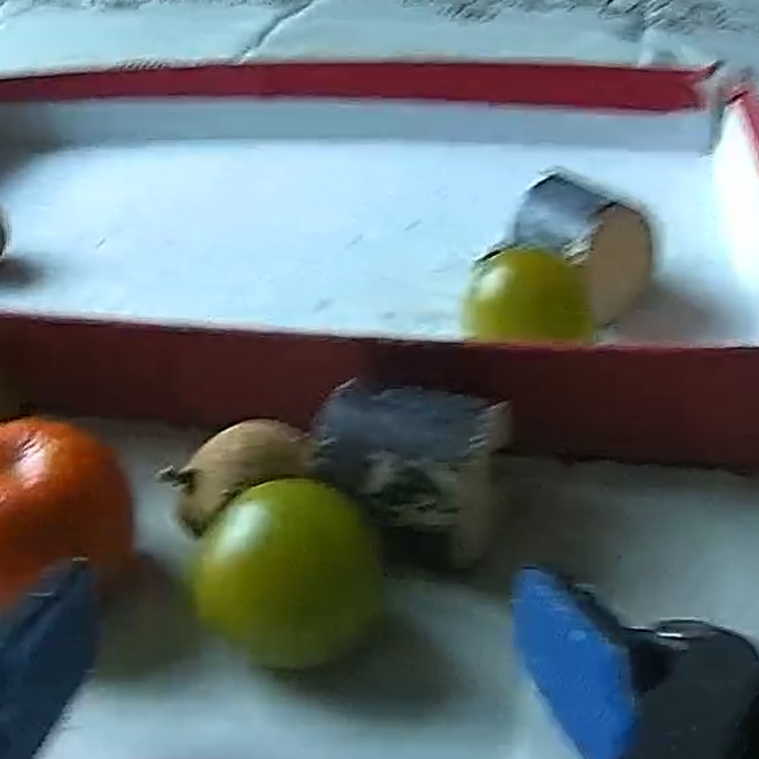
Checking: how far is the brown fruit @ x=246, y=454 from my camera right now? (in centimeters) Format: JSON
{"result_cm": 20.1}
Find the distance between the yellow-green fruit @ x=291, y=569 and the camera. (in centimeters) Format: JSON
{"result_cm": 17.0}
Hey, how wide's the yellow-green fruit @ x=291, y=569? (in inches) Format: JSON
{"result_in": 1.4}
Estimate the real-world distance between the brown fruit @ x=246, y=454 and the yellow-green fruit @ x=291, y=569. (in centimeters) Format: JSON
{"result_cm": 3.7}
